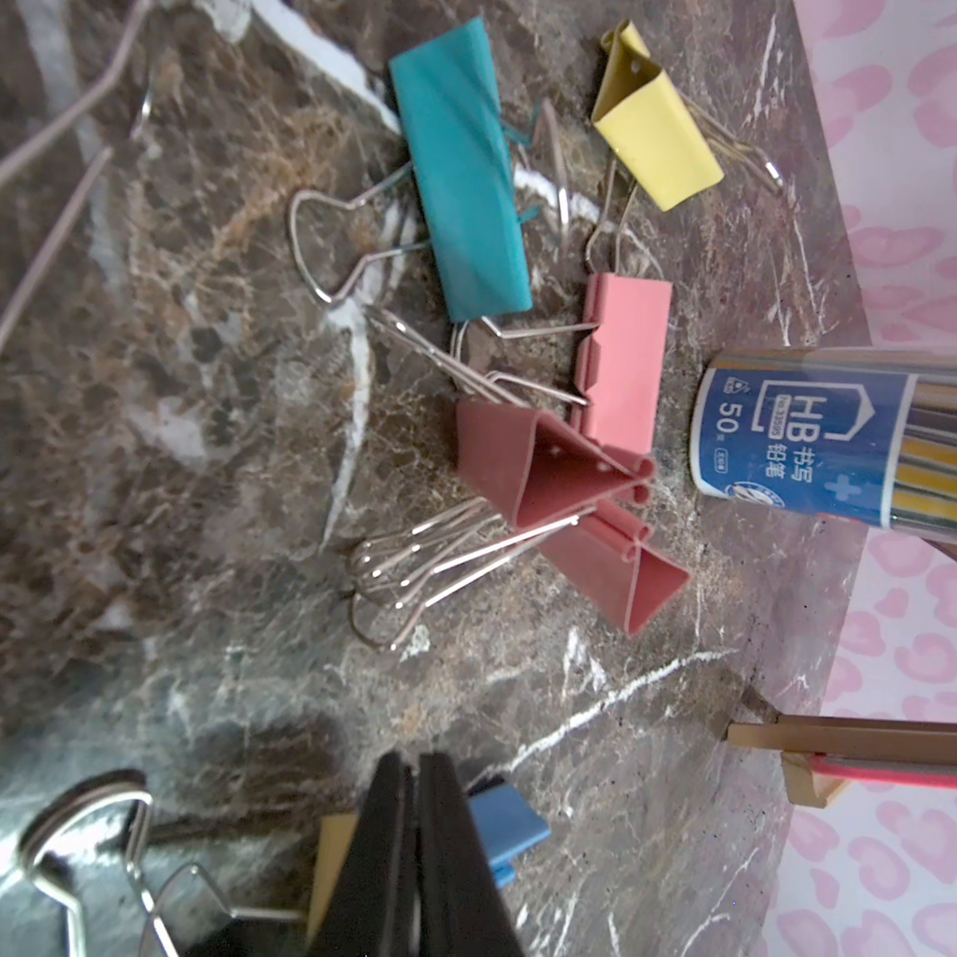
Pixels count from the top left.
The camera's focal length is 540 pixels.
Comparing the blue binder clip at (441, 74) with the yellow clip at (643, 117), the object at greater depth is the yellow clip.
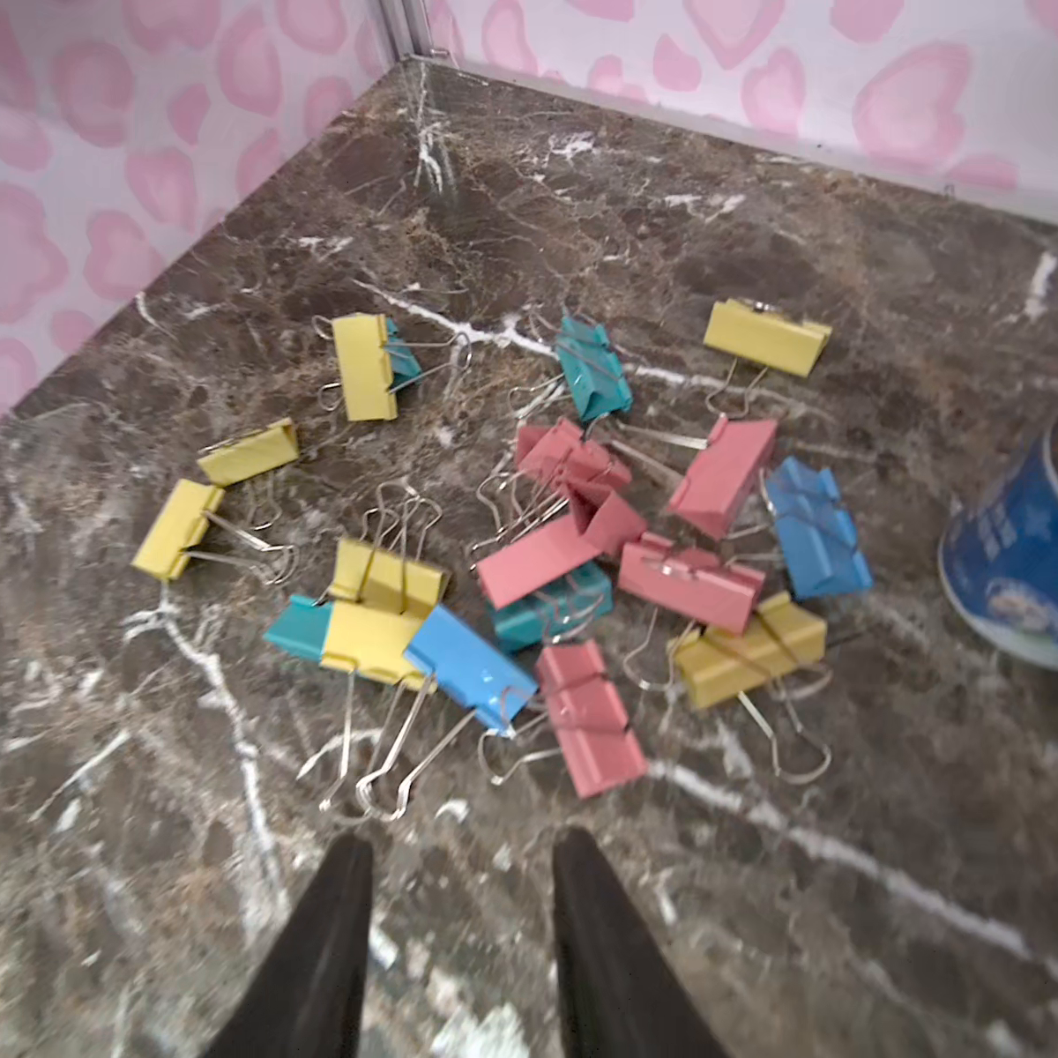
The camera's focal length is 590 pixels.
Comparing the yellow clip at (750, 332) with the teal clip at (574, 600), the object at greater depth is the yellow clip.
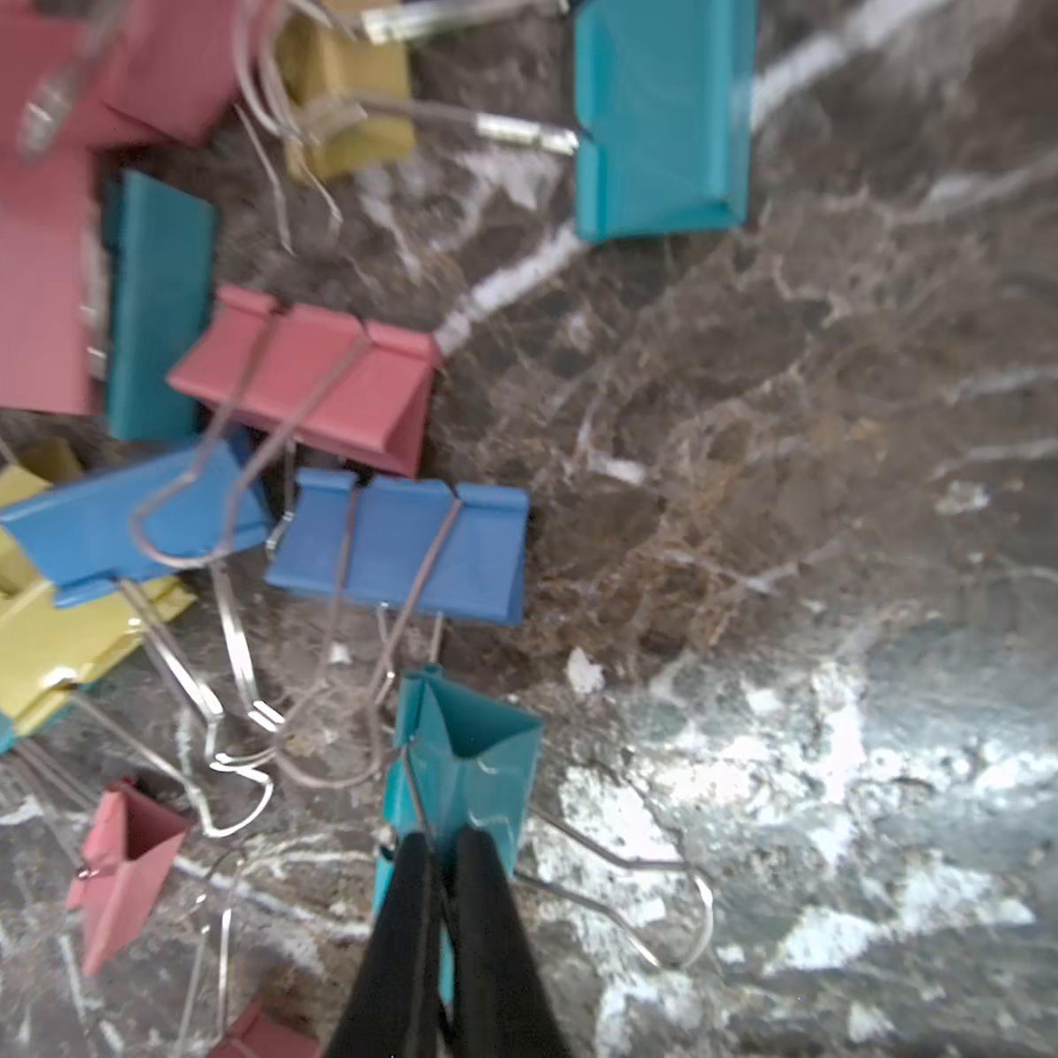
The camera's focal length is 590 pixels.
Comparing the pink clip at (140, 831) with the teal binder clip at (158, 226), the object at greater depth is the pink clip.
